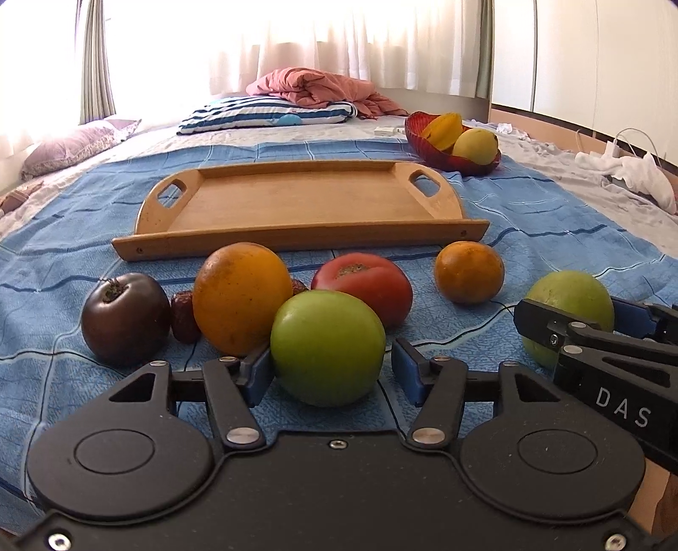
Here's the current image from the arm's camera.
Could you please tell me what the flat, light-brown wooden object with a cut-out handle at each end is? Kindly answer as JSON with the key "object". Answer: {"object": "serving tray"}
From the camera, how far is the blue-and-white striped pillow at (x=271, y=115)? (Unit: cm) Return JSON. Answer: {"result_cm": 105.7}
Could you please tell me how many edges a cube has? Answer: A cube has 12 edges.
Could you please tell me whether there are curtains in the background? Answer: Yes, there are.
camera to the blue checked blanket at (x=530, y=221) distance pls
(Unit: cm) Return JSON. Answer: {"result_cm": 36.4}
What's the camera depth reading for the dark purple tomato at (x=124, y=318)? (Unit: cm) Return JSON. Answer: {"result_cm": 15.2}
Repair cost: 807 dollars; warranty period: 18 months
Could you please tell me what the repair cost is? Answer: 807 dollars
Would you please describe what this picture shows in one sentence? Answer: A black gripper is positioned around a round green fruit on a bed with a blue cover, with other fruits, a wooden tray and a red bowl nearby.
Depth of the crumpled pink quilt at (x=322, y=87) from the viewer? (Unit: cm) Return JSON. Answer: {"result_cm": 106.7}
